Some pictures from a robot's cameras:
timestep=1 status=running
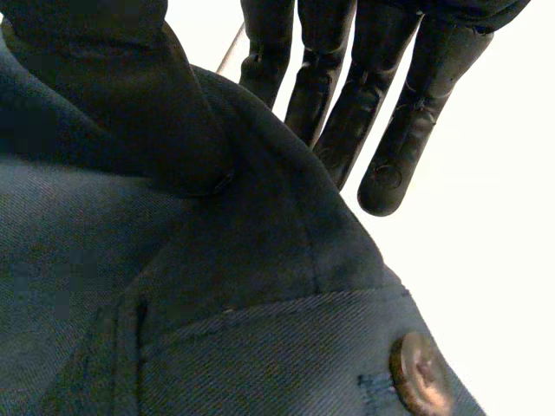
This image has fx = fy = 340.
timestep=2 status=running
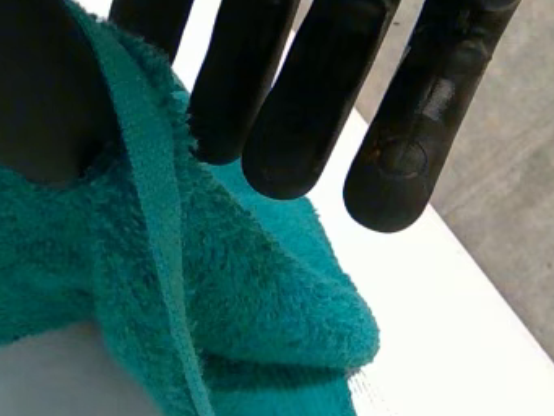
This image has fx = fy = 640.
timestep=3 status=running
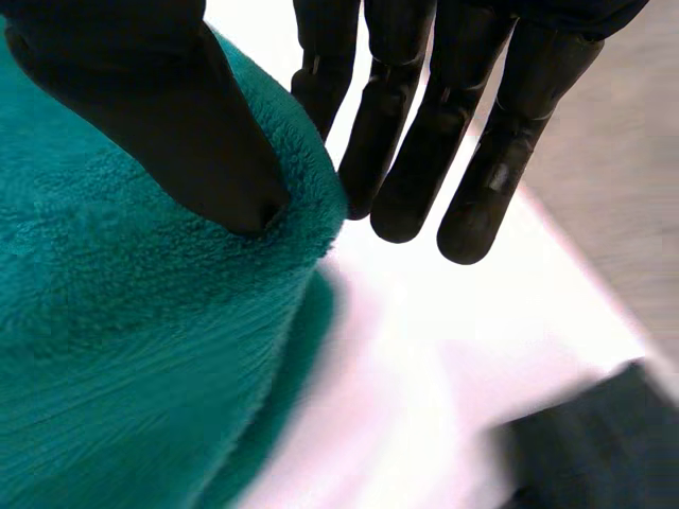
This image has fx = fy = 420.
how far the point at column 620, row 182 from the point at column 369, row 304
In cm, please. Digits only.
40.9
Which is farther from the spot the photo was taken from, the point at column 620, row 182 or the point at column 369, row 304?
point at column 620, row 182
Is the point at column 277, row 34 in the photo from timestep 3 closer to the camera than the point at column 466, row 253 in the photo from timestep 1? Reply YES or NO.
YES
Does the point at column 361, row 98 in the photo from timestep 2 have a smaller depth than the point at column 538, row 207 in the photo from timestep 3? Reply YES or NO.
NO
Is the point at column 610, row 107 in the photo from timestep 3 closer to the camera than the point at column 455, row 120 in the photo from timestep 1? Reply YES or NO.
YES
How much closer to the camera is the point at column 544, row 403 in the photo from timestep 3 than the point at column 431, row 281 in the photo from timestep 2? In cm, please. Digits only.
21.6
